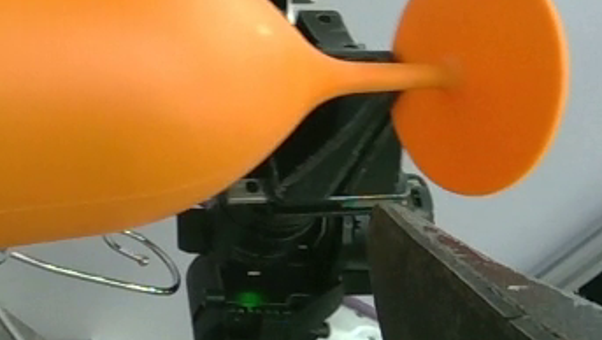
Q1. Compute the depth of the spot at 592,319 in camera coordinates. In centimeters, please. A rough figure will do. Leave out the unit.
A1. 10

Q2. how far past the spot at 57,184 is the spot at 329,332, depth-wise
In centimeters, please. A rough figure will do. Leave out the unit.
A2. 30

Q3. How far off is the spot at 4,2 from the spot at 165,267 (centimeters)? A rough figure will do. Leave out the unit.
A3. 72

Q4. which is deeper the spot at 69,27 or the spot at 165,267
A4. spot at 165,267

